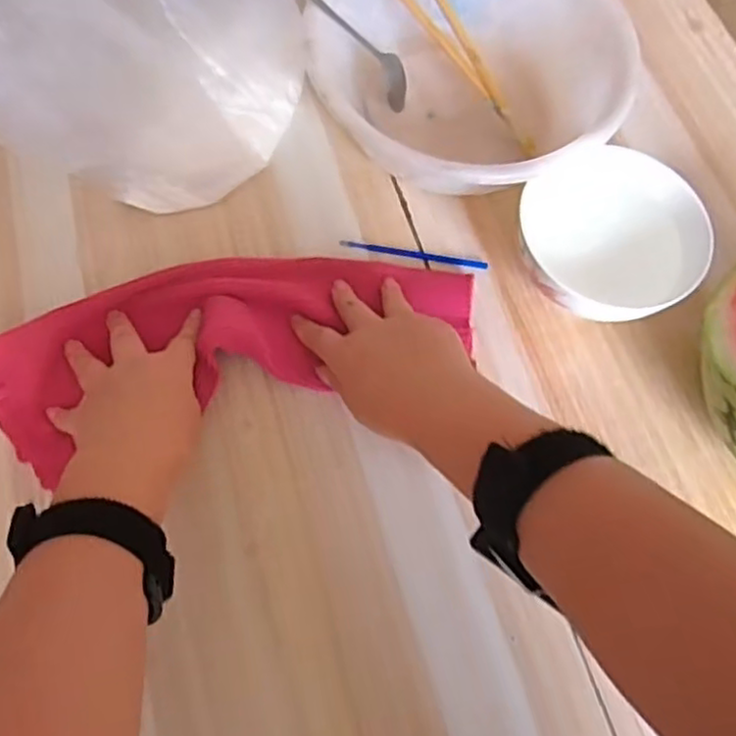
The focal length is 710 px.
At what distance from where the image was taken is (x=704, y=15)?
2.104 feet

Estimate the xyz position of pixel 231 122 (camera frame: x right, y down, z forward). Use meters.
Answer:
(-0.104, -0.188, 0.523)

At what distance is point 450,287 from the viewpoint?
51.6 cm

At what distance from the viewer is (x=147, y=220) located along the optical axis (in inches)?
20.46

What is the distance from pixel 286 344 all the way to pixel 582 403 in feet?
0.684

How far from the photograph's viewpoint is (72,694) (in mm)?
249

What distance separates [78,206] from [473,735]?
0.443 m

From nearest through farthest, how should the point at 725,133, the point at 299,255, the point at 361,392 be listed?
the point at 361,392
the point at 299,255
the point at 725,133

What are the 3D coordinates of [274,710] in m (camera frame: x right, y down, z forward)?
(-0.054, 0.194, 0.416)

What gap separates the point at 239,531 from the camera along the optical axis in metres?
0.448

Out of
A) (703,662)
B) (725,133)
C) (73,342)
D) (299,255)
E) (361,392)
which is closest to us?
(703,662)

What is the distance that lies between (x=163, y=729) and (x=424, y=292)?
1.051 feet

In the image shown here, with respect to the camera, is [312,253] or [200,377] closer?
[200,377]

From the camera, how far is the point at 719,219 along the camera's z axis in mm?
582

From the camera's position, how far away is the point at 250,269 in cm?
50.6

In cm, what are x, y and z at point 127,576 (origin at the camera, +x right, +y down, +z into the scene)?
(-10.2, 8.7, 30.1)

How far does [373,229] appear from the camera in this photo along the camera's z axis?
53.8 centimetres

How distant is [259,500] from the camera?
0.454m

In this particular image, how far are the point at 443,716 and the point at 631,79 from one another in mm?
439

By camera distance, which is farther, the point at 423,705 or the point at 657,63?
the point at 657,63

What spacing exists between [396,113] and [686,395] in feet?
1.014

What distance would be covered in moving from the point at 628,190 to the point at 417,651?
0.333 metres

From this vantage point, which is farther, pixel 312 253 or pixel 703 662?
pixel 312 253
